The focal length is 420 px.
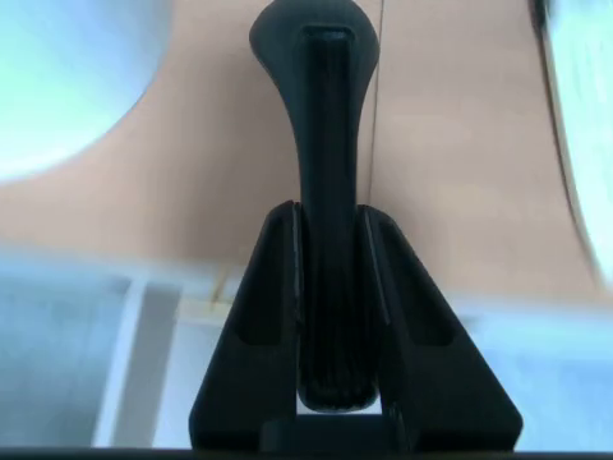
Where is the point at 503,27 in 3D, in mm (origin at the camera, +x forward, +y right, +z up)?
(263, 124, 128)

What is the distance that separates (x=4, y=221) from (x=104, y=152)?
62mm

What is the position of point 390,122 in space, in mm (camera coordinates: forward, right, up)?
(243, 48, 63)

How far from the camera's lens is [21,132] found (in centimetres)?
19.4

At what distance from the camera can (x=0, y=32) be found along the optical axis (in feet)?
0.485

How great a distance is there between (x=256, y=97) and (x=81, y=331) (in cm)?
93.4

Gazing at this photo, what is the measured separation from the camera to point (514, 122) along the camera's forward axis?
24.3cm

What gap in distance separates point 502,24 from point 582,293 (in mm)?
169

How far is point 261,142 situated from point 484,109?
0.434 ft

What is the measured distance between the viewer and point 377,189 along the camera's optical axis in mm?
227

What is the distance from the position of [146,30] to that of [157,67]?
0.92 inches

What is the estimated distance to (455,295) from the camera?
0.216 metres

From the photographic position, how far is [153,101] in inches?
9.35

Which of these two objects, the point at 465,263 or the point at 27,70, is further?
the point at 465,263

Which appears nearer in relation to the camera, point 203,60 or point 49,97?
point 49,97

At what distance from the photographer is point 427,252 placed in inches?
8.56

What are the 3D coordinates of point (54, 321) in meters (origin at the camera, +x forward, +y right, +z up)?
(0.972, -0.597, -0.216)

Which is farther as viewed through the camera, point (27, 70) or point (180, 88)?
point (180, 88)

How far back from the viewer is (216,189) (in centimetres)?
22.4

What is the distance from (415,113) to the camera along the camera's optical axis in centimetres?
24.6

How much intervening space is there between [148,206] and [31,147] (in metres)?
0.064
